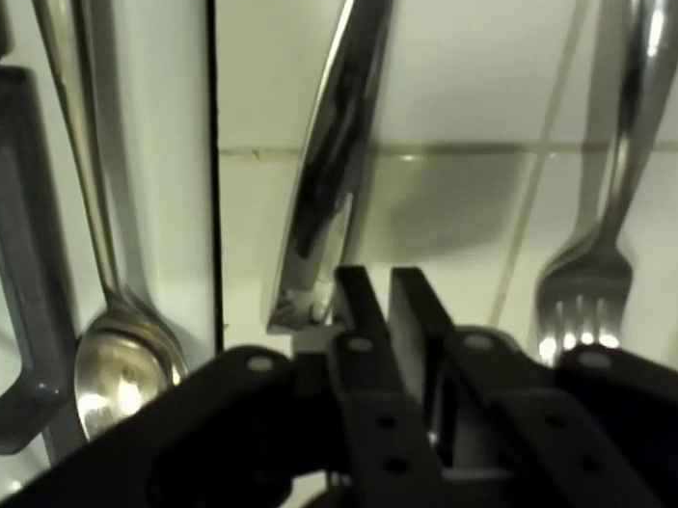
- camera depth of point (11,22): 5.8 inches
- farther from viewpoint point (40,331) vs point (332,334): point (40,331)
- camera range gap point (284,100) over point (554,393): 2.1 inches
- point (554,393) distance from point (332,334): 2.0 inches
